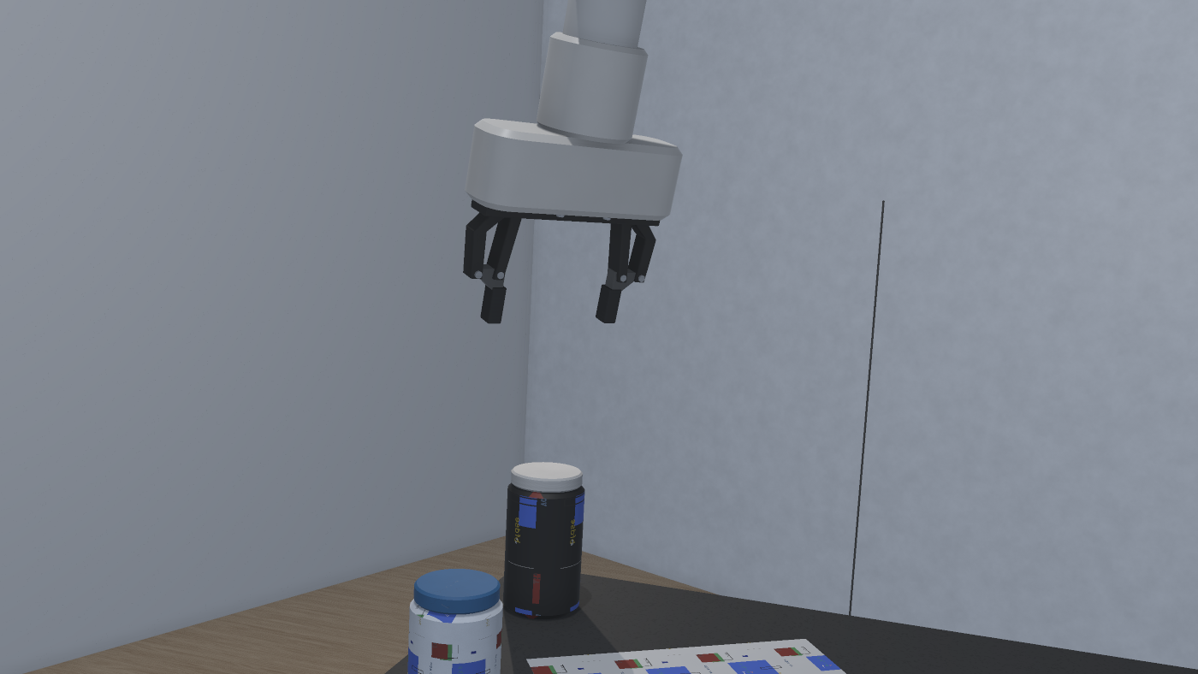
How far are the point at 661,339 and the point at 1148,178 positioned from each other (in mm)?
1699

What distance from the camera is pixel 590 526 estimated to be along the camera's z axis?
4.196m

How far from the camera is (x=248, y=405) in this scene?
338.4 centimetres

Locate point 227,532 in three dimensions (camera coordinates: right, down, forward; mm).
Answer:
(-1185, 623, 3377)

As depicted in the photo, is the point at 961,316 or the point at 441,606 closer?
the point at 441,606

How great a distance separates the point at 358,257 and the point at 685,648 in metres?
2.805

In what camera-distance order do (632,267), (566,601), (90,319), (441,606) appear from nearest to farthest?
(632,267) → (441,606) → (566,601) → (90,319)

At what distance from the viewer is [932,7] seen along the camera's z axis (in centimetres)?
319.3

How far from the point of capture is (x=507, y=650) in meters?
1.036

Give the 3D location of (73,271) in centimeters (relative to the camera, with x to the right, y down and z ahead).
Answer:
(-144.7, -18.0, 291.5)

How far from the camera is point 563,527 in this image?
3.631 ft

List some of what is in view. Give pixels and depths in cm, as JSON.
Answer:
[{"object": "jar", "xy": [455, 623], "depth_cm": 85.6}]

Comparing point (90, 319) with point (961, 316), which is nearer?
point (90, 319)

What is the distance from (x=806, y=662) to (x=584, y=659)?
21.9 cm

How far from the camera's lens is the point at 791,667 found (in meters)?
1.029

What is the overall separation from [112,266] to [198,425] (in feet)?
1.829

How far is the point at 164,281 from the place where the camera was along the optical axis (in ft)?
10.239

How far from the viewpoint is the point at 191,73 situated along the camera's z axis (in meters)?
3.110
